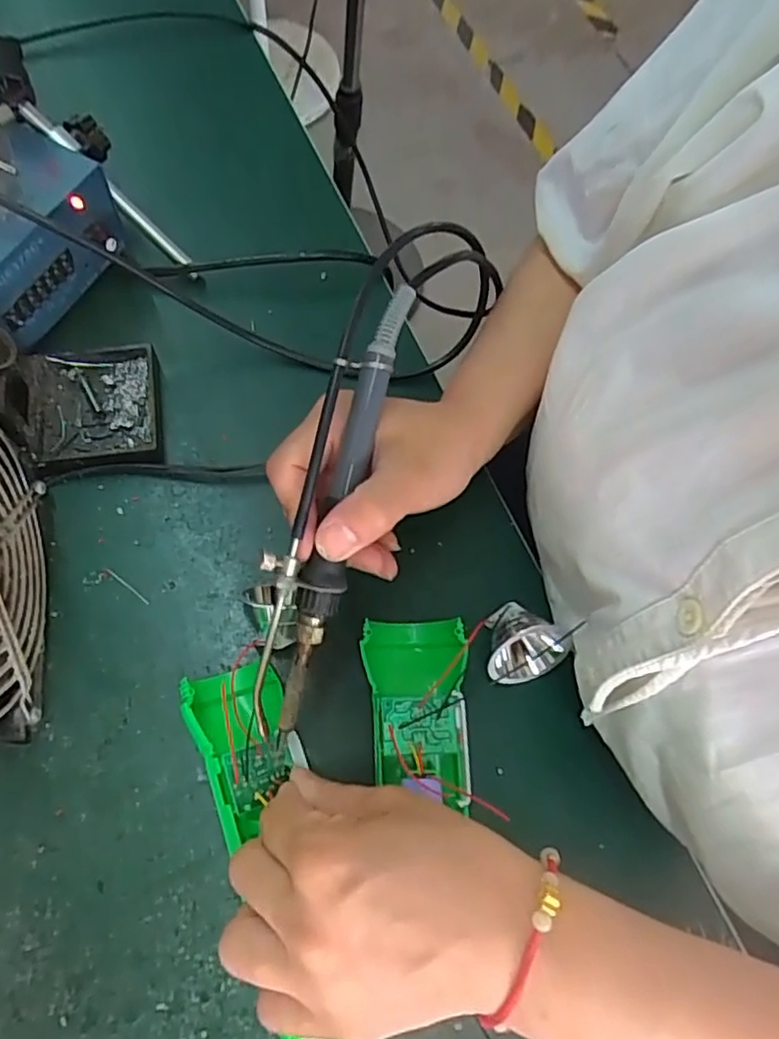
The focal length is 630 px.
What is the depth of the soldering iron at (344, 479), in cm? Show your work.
Edges: (397, 289), (282, 746)
Physical size across the view ≈ 20.6 cm
Size in pixels = √((397 − 282)² + (746 − 289)²) = 471 px
Depth = focal length × physical size / size in pixels = 630 × 20.6 / 471 = 27.6 cm
